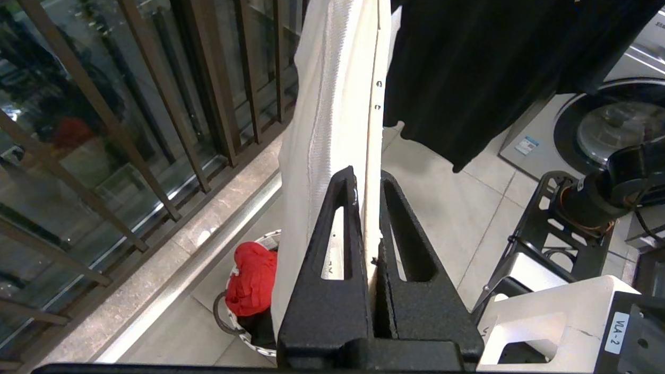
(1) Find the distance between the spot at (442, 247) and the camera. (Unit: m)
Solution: 1.384 m
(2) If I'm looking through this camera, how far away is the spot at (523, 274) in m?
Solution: 0.540 m
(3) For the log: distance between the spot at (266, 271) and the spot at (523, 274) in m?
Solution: 0.655 m
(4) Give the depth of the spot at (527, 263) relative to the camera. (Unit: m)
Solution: 0.555 m
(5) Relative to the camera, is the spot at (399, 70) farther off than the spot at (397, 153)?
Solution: no
